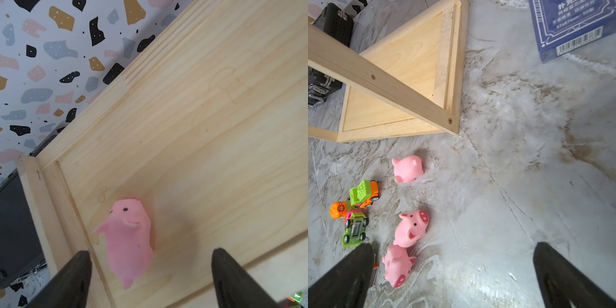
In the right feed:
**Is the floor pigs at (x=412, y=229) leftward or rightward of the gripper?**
left

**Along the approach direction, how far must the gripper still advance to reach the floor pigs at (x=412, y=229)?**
8.0 centimetres

